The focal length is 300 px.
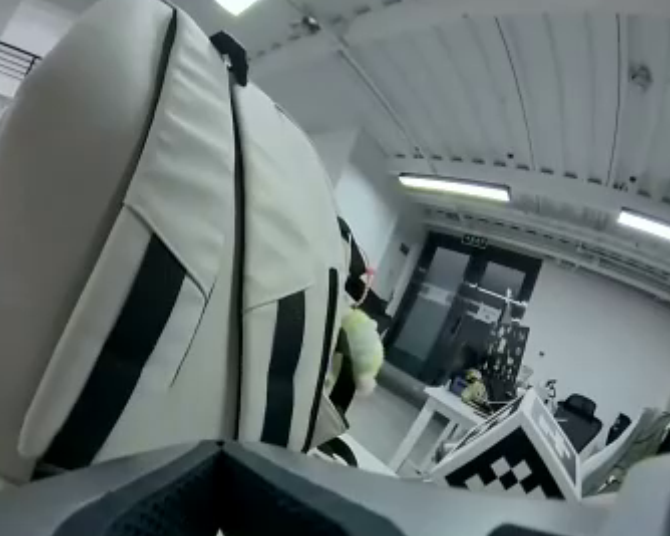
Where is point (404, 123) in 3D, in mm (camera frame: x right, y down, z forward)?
(799, -1528, 3314)

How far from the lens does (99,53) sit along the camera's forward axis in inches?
5.07

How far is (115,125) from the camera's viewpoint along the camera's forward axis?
125mm

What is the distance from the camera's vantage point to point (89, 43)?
12.6 centimetres

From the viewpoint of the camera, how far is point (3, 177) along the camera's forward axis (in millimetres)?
88

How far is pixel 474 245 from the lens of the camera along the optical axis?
5.132 m

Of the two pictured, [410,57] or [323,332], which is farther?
[410,57]

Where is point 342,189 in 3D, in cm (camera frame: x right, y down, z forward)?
(10.2, -90.9, 365.1)

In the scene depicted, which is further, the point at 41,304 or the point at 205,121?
the point at 205,121

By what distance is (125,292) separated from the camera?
0.373 ft

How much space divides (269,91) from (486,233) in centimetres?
355.5

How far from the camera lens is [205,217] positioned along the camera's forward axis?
6.35 inches

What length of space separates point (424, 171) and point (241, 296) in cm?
407.1

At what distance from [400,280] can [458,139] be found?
2597mm

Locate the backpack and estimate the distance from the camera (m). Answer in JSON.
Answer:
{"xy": [111, 257], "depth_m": 0.111}

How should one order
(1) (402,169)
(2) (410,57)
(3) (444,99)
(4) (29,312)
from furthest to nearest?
(1) (402,169) > (3) (444,99) > (2) (410,57) > (4) (29,312)

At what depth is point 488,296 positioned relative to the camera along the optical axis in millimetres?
4902

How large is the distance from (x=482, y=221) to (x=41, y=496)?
5.256 meters
